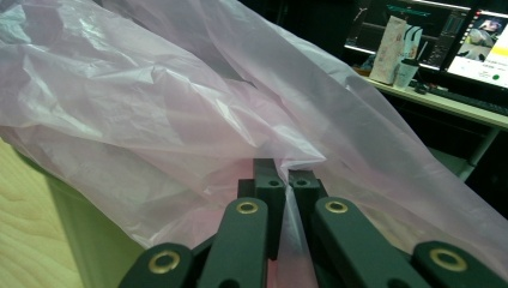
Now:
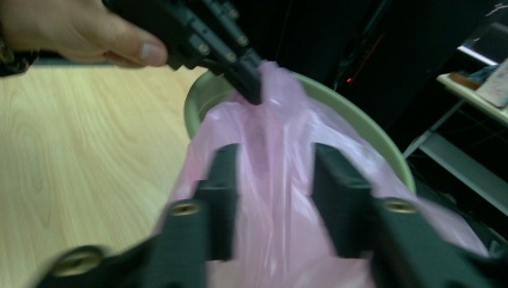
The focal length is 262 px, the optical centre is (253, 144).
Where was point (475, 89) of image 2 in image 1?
[368, 75]
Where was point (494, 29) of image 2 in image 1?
[364, 26]
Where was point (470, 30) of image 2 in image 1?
[347, 31]
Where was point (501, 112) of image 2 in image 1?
[393, 87]
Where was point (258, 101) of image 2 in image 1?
moved
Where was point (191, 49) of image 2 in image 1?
moved
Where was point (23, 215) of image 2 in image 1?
out of view
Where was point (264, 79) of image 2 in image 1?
moved
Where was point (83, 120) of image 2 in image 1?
out of view
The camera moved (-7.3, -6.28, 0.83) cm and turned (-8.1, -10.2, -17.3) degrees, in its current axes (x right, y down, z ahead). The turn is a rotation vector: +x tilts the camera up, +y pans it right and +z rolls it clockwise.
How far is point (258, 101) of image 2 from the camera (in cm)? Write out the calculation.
Same point in image 1: it moved, so can't triangulate
Depth ≈ 20.2 cm
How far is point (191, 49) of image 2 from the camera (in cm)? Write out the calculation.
Same point in image 1: it moved, so can't triangulate
Depth ≈ 17.0 cm
